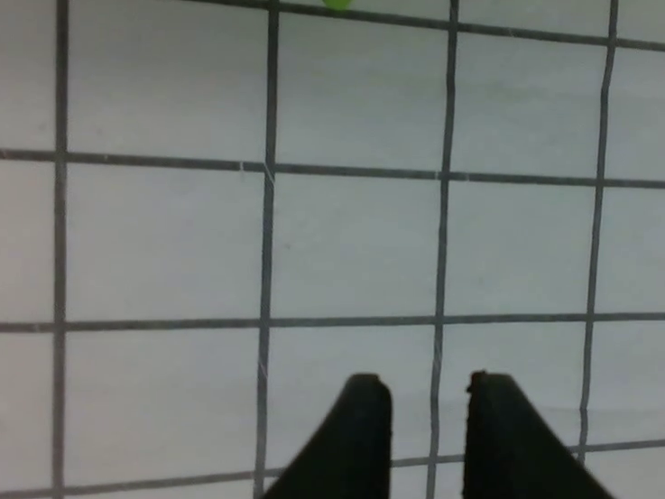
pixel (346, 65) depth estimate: 21.2 cm
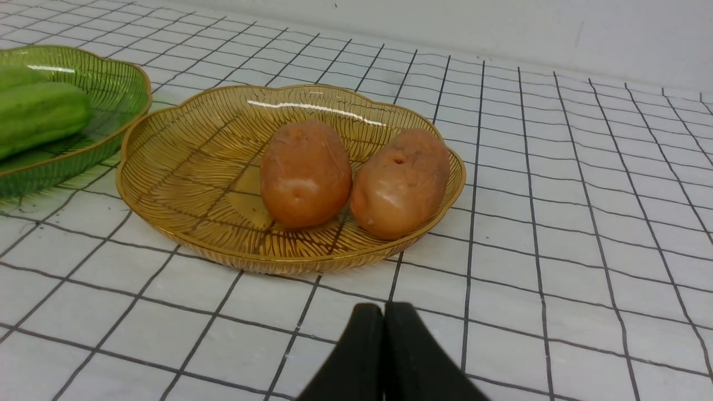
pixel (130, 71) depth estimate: 46.9 cm
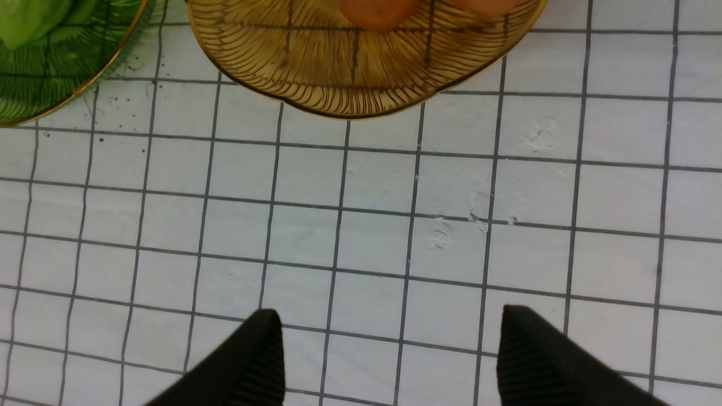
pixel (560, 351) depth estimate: 9.1 cm
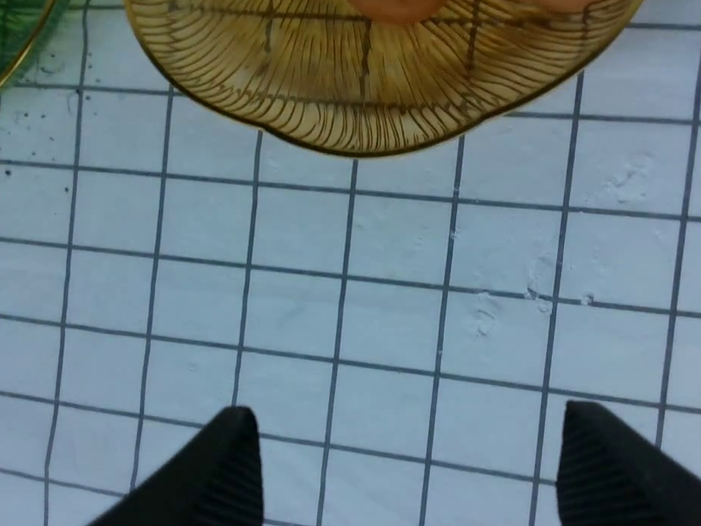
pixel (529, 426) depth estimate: 29.8 cm
